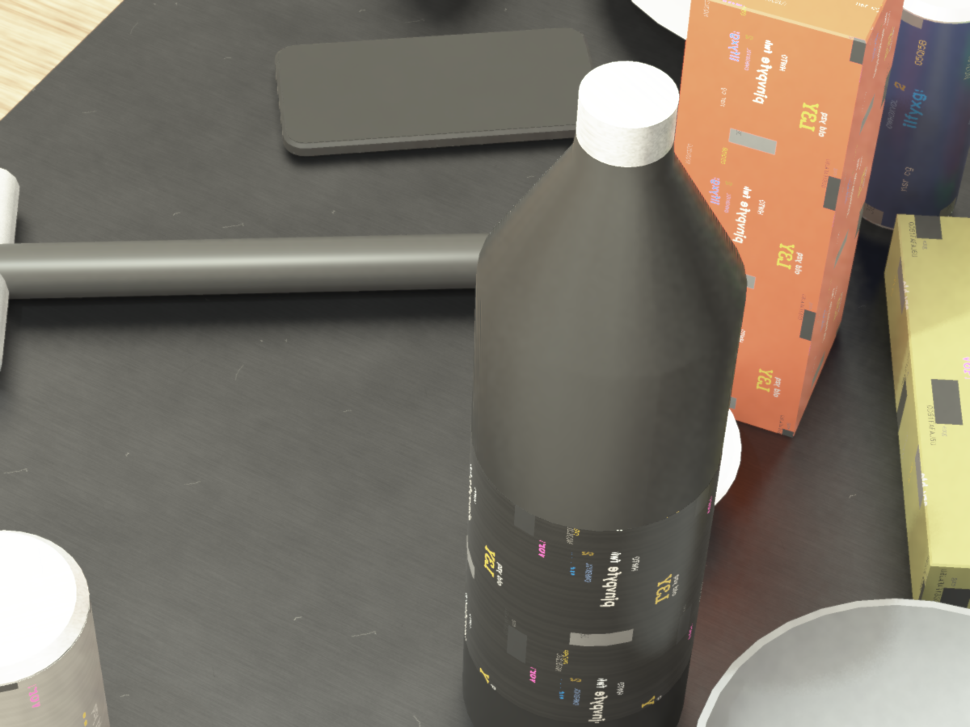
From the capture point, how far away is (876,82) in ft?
3.118

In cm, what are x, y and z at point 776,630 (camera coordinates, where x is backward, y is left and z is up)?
(-92.1, -11.0, -10.1)

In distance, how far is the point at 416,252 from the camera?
108.6 cm

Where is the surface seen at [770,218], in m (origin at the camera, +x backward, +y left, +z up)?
(-0.964, -0.113, 0.058)

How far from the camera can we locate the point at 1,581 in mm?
836

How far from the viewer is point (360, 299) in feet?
3.607

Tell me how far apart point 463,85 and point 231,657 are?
1.141 ft

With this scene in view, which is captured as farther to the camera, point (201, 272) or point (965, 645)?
point (201, 272)

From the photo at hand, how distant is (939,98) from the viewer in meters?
1.071

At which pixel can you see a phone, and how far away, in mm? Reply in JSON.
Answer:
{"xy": [431, 90], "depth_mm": 1183}

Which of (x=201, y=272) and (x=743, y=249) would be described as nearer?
(x=743, y=249)

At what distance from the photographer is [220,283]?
3.553ft

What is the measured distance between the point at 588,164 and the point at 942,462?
0.315 meters

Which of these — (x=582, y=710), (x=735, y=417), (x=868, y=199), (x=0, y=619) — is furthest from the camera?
(x=868, y=199)

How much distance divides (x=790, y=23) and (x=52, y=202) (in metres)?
0.401

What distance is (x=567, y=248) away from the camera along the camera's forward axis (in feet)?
2.460

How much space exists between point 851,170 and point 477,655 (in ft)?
0.795

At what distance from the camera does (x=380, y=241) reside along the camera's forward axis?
108.8 cm
